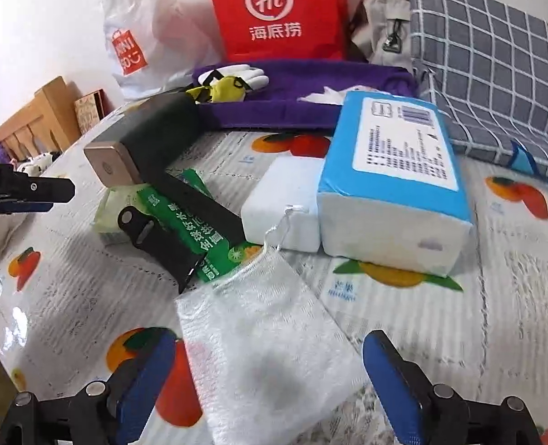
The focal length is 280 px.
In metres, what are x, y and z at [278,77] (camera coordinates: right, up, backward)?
(0.008, 0.250, -0.436)

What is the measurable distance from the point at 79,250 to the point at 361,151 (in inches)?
10.20

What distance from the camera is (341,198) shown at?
0.143m

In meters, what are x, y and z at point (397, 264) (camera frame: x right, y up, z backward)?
(0.079, -0.025, -0.164)

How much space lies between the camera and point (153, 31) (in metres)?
0.385

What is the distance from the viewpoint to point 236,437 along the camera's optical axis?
110 mm

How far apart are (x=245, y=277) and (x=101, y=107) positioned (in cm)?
93.8

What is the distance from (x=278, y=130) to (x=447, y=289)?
9.50 inches

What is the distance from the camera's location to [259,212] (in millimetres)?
173

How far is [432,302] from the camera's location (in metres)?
0.146

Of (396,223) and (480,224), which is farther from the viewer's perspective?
(480,224)

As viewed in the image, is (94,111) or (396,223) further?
(94,111)

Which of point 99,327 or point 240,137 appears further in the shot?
point 240,137

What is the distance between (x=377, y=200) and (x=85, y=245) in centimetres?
25.6

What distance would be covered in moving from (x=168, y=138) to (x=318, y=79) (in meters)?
0.270

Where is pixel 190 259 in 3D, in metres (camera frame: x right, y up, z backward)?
(-0.057, -0.025, -0.183)

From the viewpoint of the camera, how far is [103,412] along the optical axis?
53 mm

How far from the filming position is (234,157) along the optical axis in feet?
0.939

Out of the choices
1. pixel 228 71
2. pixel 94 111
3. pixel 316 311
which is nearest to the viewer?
pixel 316 311

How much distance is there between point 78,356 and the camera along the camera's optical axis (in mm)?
149

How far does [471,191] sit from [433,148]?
89 millimetres

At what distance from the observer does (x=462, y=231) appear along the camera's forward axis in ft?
0.417

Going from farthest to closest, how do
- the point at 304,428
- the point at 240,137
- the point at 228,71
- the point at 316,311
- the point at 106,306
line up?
1. the point at 228,71
2. the point at 240,137
3. the point at 106,306
4. the point at 316,311
5. the point at 304,428
